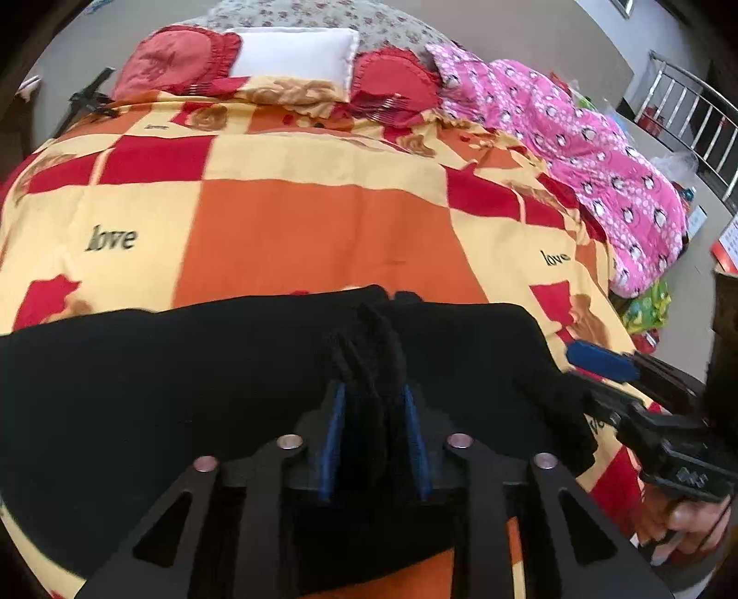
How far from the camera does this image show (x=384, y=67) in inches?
21.08

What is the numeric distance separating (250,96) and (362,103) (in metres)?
0.258

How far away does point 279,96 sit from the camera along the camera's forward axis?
0.460 metres

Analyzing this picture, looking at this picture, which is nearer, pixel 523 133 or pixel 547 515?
pixel 547 515

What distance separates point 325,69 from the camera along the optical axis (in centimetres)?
51.4

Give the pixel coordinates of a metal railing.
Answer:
[692, 110]

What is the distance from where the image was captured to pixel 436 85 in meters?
0.606

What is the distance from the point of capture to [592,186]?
624mm

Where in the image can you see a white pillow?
(295, 50)

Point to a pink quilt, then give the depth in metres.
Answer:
(576, 138), 0.614 metres

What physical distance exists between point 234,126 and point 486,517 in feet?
2.239

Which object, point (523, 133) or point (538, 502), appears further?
point (523, 133)

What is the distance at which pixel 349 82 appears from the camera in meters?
0.537

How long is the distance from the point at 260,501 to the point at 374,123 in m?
0.706

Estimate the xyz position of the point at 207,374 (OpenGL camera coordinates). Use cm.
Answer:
(-8.4, -3.1, -12.8)

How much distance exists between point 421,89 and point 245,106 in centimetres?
44.5

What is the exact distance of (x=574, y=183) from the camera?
2.149 feet

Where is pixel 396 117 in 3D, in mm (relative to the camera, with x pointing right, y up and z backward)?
(61, 475, -576)

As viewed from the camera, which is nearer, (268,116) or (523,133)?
(268,116)

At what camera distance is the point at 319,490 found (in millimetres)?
63
